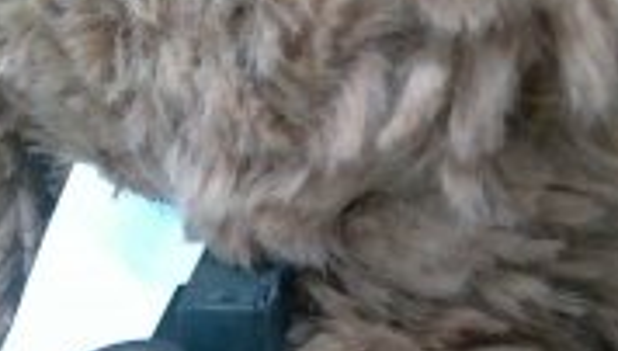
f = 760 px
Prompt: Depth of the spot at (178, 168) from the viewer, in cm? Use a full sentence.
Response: The camera is separated from the spot at (178, 168) by 8.1 centimeters.

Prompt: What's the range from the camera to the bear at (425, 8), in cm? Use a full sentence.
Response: The bear at (425, 8) lies at roughly 6.5 centimeters from the camera.

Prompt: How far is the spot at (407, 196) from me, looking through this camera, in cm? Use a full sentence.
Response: The spot at (407, 196) appears at a camera distance of 7.2 centimeters.

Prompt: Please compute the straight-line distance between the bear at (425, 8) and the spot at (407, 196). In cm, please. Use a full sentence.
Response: Measured point to point, the bear at (425, 8) and the spot at (407, 196) are 1.8 centimeters apart.

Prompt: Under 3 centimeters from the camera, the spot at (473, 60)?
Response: no

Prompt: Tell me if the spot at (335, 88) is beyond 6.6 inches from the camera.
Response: no

